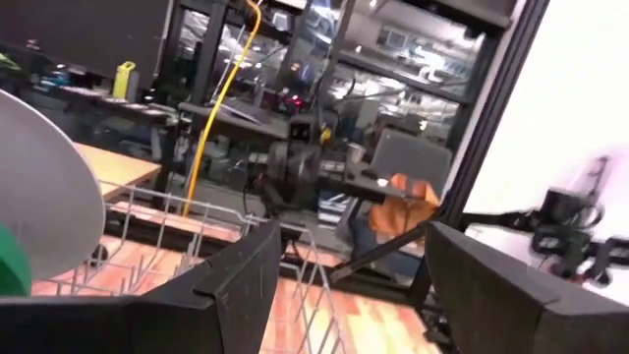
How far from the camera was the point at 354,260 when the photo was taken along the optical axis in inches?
27.85

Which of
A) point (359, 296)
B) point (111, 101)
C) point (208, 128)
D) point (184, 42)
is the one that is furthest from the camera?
point (184, 42)

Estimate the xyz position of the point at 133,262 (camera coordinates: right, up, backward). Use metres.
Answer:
(-0.342, -0.152, -0.587)

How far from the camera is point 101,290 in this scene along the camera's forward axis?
0.490 metres

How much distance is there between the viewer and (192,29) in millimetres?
3051

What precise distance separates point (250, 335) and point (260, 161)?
513mm

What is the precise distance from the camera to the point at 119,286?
1.686 ft

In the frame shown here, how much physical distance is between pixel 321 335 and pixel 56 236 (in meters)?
0.417

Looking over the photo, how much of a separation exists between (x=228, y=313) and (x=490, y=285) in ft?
0.184

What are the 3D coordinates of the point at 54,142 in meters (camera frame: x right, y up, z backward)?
(-0.280, 0.040, -0.335)

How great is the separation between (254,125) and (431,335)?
29.66 inches

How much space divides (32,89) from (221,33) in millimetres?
1434

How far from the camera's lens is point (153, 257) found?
2.015 ft

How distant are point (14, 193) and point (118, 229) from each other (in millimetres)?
336

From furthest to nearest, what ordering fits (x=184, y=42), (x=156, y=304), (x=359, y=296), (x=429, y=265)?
(x=184, y=42)
(x=359, y=296)
(x=429, y=265)
(x=156, y=304)

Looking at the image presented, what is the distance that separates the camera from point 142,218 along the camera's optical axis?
732 millimetres

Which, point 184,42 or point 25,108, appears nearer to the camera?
point 25,108

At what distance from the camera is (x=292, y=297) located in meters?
0.629

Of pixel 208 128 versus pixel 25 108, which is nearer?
pixel 25 108

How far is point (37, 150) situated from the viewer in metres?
0.338

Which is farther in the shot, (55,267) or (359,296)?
(359,296)

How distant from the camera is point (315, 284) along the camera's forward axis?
707 mm

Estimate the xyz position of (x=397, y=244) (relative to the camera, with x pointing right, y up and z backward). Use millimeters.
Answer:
(166, -133, -656)
